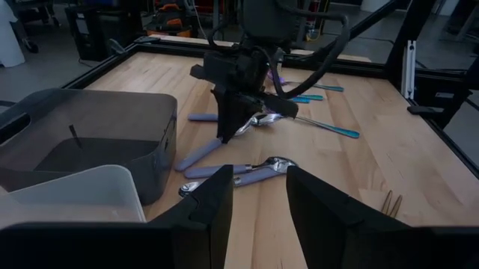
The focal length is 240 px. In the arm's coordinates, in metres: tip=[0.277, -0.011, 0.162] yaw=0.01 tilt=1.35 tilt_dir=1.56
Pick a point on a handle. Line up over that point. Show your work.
Handle: at (195, 156)
Going straight down, the gripper lands: below the picture
Offset right in the picture ≈ -0.066 m
Offset up in the picture ≈ 0.207 m
Picture right, in the arm's axes = (cos(yaw), sin(yaw)) = (cos(0.01), sin(0.01)) = (1.000, 0.010)
Picture up, in the arm's axes = (-sin(yaw), cos(yaw)) = (-0.010, 1.000)
Move = offset right * picture right + offset up * picture up = -0.066 * (1.000, 0.010) + 0.207 * (-0.010, 1.000) = (-0.068, 0.206) m
Goal = tip + move = (0.277, -0.011) + (-0.068, 0.206) = (0.209, 0.195) m
Length of the move = sqrt((-0.068)^2 + 0.206^2) = 0.217 m
Lined up before the move (within 0.02 m)? 0.217 >= 0.02, so no
